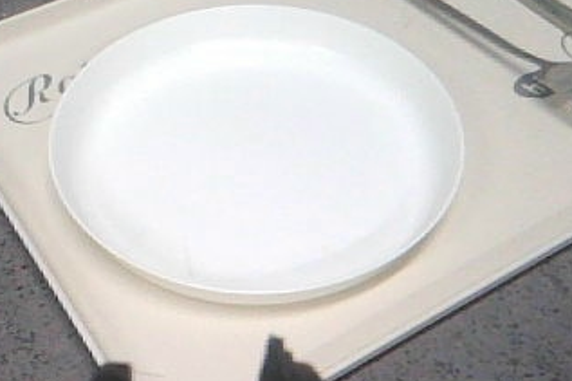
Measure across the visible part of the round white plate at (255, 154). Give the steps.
Physical span ≈ 18.0 cm
Edge pixels: (51, 154), (462, 154)
Span in the image = 462 − 51 = 411 px
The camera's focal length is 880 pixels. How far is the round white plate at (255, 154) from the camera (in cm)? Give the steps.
Depth = focal length × physical span ÷ span in the image = 880 × 18.0 ÷ 411 = 38.5 cm
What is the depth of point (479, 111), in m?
0.420
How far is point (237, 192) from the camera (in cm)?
39.1
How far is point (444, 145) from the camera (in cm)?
39.6
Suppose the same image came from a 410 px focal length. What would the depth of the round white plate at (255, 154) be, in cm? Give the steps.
Depth = focal length × physical span ÷ span in the image = 410 × 18.0 ÷ 411 = 18.0 cm
